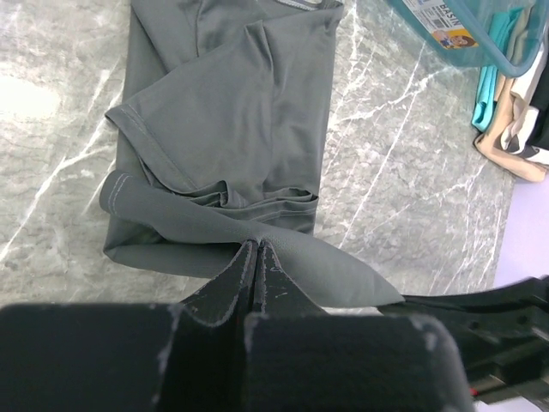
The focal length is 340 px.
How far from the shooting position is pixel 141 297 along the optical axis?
280 millimetres

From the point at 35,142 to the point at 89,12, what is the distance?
0.099m

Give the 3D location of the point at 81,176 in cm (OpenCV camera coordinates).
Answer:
(-14.1, -2.3, 24.4)

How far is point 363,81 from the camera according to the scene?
0.393 metres

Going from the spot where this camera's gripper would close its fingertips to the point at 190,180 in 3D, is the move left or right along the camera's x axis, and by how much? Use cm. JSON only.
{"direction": "left", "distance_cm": 6.4}

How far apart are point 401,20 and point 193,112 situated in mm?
306

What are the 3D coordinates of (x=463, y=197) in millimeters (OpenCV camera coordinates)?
(320, -17, 560)

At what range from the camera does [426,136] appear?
47.9 cm

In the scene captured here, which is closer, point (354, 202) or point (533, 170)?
point (354, 202)

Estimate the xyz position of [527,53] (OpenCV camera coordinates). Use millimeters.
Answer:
(355, -215, 463)

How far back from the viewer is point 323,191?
1.246ft

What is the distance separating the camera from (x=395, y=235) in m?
0.466

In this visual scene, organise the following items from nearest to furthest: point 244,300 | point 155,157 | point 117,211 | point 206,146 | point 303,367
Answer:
1. point 303,367
2. point 244,300
3. point 117,211
4. point 155,157
5. point 206,146

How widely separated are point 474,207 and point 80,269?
1.986ft

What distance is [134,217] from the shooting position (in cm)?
24.5

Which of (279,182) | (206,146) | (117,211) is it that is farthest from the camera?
(279,182)

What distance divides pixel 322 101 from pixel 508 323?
0.258m

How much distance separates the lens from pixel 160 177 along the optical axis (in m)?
0.270

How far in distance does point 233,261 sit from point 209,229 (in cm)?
13.5

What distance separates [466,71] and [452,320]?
42.8 cm

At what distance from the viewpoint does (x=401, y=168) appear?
17.87 inches

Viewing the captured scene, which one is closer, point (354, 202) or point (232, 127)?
point (232, 127)

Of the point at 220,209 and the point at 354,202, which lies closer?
the point at 220,209

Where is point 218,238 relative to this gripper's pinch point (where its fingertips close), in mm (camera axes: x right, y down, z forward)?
(-35, 5, 100)

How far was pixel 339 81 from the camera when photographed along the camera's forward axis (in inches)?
14.67

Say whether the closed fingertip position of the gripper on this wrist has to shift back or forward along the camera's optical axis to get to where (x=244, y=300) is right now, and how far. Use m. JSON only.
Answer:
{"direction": "back", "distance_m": 0.066}

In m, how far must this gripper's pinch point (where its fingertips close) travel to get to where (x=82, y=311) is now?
0.117
